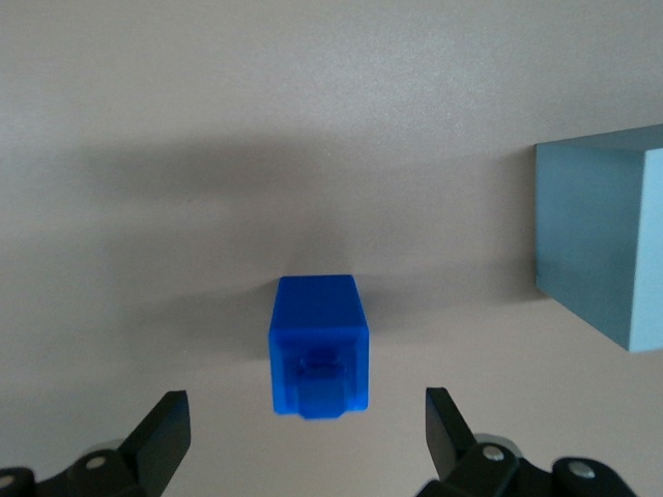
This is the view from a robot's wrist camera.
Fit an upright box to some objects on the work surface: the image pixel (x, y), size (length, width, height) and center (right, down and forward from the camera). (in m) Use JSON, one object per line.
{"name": "blue plastic block", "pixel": [319, 330], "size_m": [0.043, 0.042, 0.082], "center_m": [-0.007, 0.045, 0.206]}

